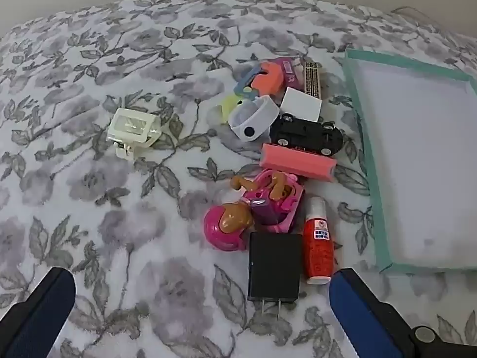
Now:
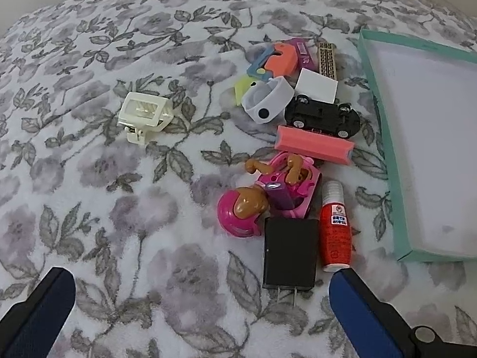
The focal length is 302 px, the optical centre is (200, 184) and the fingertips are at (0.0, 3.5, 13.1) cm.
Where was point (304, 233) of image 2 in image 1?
[289, 247]
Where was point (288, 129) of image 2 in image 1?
[273, 147]
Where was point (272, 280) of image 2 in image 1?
[257, 292]
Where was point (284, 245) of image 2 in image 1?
[268, 259]
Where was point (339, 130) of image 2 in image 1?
[323, 148]
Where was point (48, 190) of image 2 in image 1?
[38, 203]
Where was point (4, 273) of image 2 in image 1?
out of view
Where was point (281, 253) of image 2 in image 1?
[266, 267]
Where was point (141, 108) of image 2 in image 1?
[130, 124]
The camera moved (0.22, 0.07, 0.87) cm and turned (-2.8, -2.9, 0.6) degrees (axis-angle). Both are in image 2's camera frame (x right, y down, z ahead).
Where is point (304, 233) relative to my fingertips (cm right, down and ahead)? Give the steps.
In image 1: (289, 247)
Lens distortion: small
Corrected for the turn = (289, 247) rotated by (2.8, 2.9, -0.6) degrees = (306, 232)
Shift in x = 306 - 304 = 2 px, too small to triangulate
Depth ≈ 21.4 cm
Right of the camera ≈ 7.8 cm
Down from the camera ≈ 3.7 cm
From the fingertips = (right, down, depth) - fingertips = (7.8, 3.7, 21.4) - (0.0, 3.5, 13.1) = (7.8, 0.2, 8.3) cm
Between the fingers? no
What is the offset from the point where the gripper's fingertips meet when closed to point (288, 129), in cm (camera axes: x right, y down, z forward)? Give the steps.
In image 1: (273, 147)
Lens distortion: small
Corrected for the turn = (273, 147) rotated by (2.8, 2.9, -0.6) degrees = (290, 130)
Shift in x = 290 - 288 = 2 px, too small to triangulate
Depth ≈ 25.4 cm
Right of the camera ≈ 7.7 cm
Down from the camera ≈ -4.8 cm
From the fingertips = (right, down, depth) - fingertips = (7.7, -4.8, 25.4) - (0.0, 3.5, 13.1) = (7.7, -8.3, 12.3) cm
Between the fingers? no
